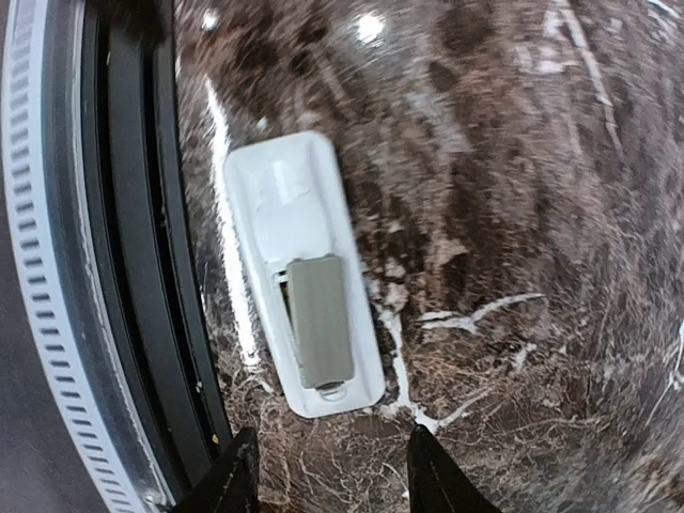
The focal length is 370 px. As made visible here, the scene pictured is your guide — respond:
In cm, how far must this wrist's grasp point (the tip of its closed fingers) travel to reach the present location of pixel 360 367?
7.0

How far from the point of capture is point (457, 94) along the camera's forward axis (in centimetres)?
15.8

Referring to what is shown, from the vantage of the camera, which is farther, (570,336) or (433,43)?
(570,336)

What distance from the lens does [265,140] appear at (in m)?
0.162

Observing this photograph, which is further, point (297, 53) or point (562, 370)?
point (562, 370)

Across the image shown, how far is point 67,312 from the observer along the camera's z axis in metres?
0.173

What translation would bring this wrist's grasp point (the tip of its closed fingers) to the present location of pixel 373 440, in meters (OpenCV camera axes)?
(0.024, 0.054, 0.099)

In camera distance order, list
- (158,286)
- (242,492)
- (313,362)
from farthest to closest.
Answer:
(158,286) > (313,362) > (242,492)

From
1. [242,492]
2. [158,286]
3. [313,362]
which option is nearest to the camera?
[242,492]

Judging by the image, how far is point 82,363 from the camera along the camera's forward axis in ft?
0.588

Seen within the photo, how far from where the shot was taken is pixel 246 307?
0.578 ft

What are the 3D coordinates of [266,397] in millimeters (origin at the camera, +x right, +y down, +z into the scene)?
(-35, 75, 186)

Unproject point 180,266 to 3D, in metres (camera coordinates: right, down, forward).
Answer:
(-0.076, 0.005, 0.173)

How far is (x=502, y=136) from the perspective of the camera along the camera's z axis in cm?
16.2

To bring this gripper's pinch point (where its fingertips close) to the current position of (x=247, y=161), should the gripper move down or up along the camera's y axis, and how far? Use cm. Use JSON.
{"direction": "up", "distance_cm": 9.1}

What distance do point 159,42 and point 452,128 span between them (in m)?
0.154

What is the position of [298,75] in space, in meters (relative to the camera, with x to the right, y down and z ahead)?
(-0.015, -0.085, 0.156)

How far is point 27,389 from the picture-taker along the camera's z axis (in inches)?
7.21

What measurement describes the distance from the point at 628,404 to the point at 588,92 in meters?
0.220

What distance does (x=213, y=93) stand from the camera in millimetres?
157

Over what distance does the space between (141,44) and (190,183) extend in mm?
82

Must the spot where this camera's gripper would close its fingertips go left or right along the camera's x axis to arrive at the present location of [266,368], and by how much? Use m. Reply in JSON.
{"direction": "left", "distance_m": 0.034}

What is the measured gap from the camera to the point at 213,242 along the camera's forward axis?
170mm

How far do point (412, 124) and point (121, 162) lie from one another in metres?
0.146

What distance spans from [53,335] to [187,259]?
4.29 inches

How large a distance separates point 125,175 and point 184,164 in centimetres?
3.4

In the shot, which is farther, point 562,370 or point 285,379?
point 562,370
